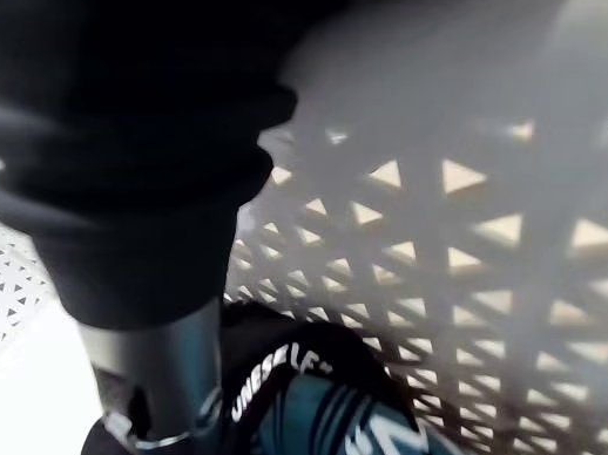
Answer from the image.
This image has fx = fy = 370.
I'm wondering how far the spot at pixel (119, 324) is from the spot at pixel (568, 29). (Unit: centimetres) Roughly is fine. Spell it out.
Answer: Ten centimetres.
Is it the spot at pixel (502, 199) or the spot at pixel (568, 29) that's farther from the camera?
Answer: The spot at pixel (502, 199).
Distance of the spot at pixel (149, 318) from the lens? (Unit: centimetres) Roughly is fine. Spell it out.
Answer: Eight centimetres.
